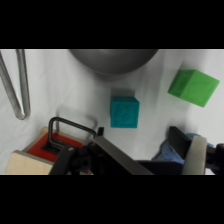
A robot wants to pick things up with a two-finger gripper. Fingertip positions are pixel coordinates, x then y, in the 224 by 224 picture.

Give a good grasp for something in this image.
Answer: [[106, 110], [140, 111]]

